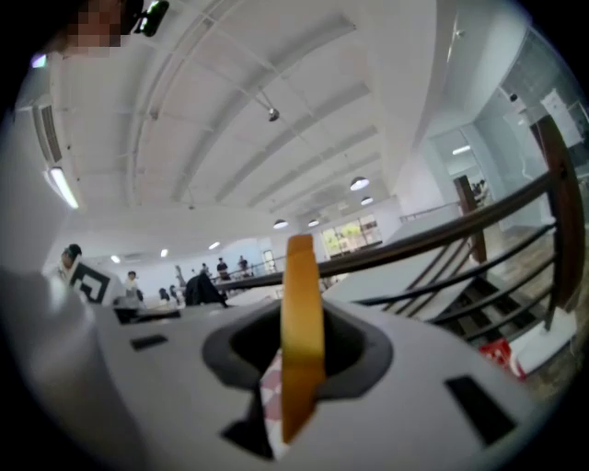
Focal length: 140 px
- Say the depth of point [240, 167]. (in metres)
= 3.49
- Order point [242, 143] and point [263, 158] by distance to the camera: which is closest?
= point [242, 143]
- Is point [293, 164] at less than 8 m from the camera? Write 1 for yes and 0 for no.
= 1
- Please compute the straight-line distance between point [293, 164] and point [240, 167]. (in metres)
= 1.59
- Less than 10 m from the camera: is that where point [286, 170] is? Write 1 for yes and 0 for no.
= 1
